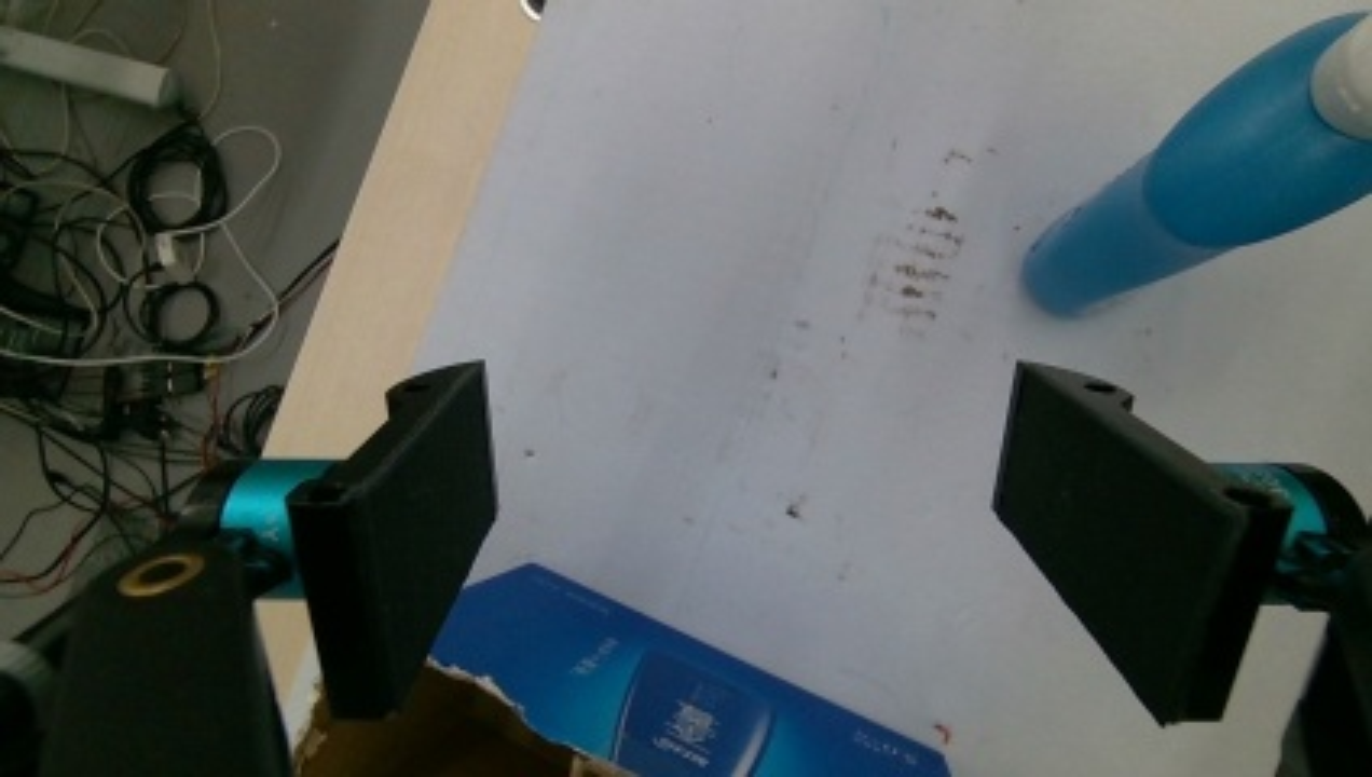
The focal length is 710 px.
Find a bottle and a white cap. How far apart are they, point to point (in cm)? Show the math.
Bottle: pixel (1260, 163), depth ≈ 20.9 cm
White cap: pixel (1341, 82), depth ≈ 19.1 cm
Gap across the image ≈ 1.8 cm
Depth gap = 20.9 - 19.1 = 1.8 cm
Total distance = √(gap across the image² + depth gap²) = √(1.8² + 1.8²) = 2.5 cm
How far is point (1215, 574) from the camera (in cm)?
6.9
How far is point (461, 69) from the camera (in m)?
0.46
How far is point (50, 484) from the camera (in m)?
1.27
